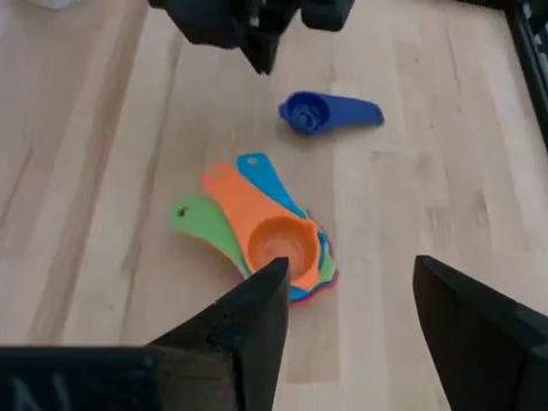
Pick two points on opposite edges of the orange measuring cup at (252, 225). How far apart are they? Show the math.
True size ≈ 10.6 cm
Edges: (212, 198), (317, 270)
Apparent size = √((317 - 212)² + (270 - 198)²) = 127 px
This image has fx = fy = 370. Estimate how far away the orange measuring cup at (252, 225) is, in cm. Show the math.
Distance = focal length × true size / apparent size = 370 × 10.6 / 127 = 30.9 cm
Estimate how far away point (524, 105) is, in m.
0.522
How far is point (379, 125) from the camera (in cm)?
45.2
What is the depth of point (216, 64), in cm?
43.9
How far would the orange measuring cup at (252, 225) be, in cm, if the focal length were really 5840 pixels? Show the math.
Distance = focal length × true size / apparent size = 5840 × 10.6 / 127 = 487.4 cm
